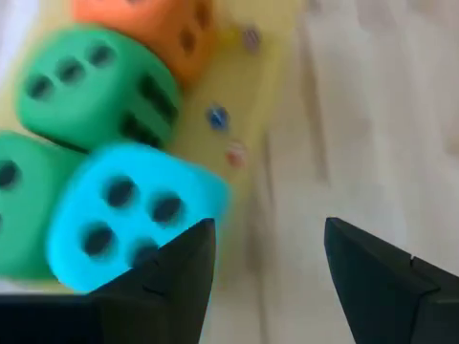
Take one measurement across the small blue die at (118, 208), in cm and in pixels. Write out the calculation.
True size ≈ 8.4 cm
Opposite edges: (47, 246), (198, 166)
Size in pixels = √((198 - 47)² + (246 - 166)²) = 171 px
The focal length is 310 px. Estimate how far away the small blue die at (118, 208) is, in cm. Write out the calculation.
Distance = focal length · true size / size in pixels = 310 · 8.4 / 171 = 15.2 cm
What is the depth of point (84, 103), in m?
0.182
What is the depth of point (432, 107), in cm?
24.0
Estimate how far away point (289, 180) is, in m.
0.239
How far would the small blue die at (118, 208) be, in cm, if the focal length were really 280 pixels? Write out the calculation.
Distance = focal length · true size / size in pixels = 280 · 8.4 / 171 = 13.8 cm
